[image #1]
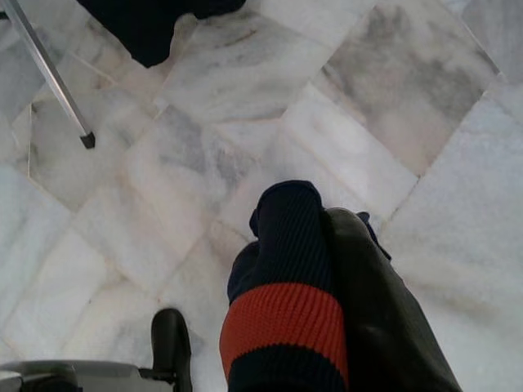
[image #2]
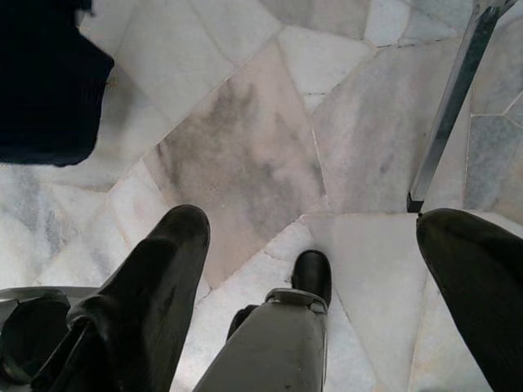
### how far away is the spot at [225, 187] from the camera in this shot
~66.4 centimetres

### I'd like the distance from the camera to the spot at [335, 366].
~61.0 centimetres

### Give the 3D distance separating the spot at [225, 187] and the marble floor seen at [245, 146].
~9.1 centimetres

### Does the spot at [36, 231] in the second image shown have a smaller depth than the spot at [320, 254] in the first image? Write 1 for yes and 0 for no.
0

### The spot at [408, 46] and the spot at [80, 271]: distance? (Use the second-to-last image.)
~86.0 centimetres

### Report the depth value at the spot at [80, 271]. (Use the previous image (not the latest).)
~69.1 centimetres

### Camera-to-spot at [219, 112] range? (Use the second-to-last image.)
~74.2 centimetres

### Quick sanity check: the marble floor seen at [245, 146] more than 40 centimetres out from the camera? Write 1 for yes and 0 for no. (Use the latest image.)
1

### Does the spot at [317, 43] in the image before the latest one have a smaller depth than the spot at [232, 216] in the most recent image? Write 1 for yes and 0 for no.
0

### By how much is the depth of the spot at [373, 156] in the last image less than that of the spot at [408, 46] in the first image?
11.2 centimetres

